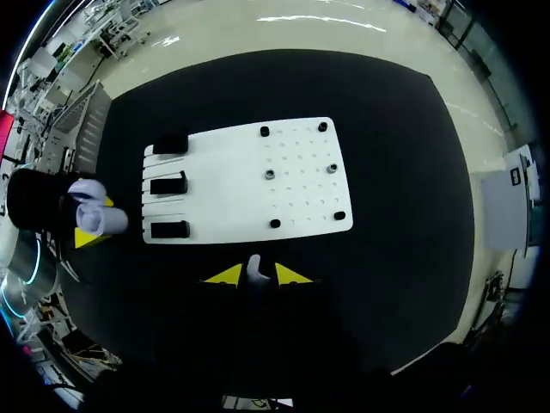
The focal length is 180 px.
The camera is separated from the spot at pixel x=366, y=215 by 8.5 inches.
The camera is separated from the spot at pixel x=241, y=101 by 9.9 inches.
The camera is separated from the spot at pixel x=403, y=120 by 9.1 inches.
